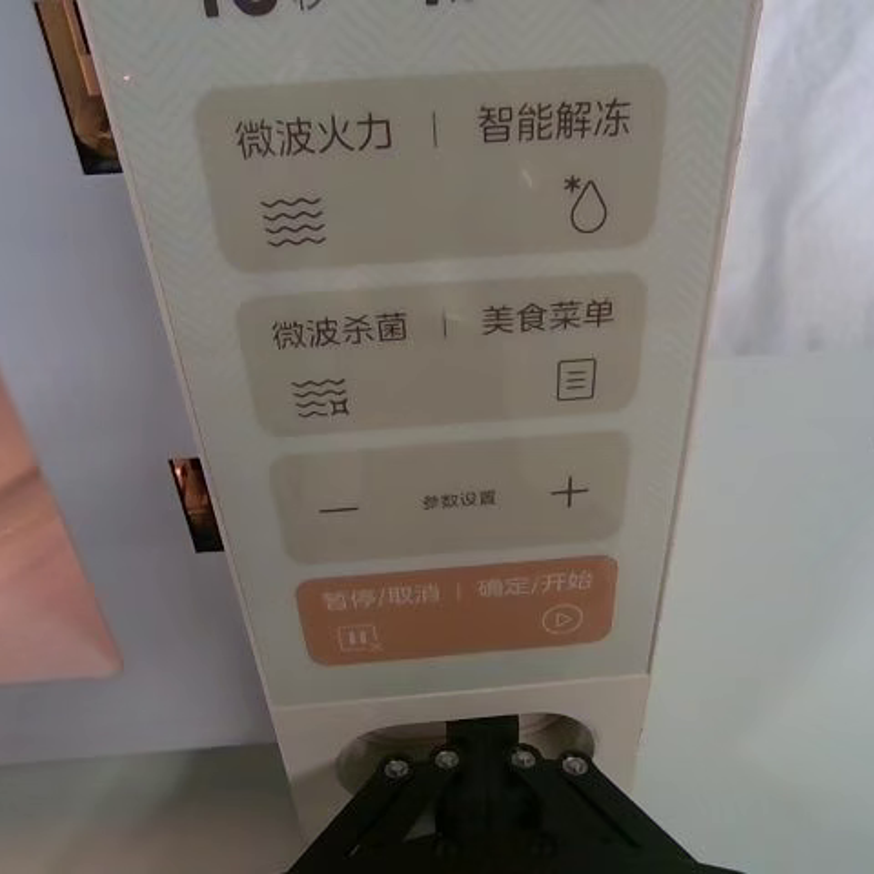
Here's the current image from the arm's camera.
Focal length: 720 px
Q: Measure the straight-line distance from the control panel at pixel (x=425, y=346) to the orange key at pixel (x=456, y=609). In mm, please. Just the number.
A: 54
